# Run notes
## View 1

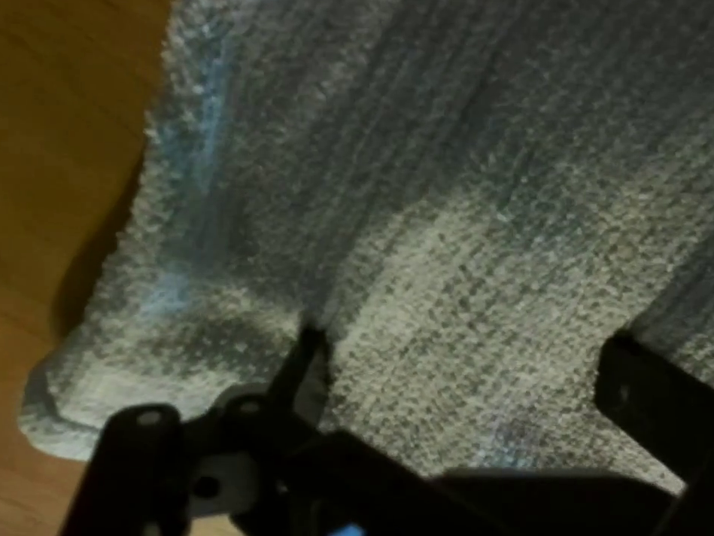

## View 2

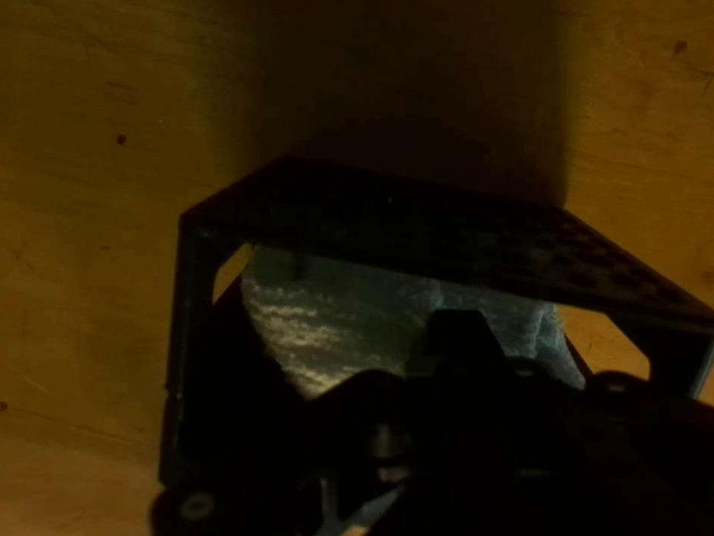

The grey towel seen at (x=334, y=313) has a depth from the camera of 0.176m.
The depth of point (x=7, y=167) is 0.268m.
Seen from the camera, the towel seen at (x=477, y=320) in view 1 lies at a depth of 0.141m.
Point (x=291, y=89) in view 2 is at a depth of 0.249m.
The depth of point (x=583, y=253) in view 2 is 0.179m.
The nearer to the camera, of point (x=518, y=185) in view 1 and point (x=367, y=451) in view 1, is point (x=367, y=451) in view 1.
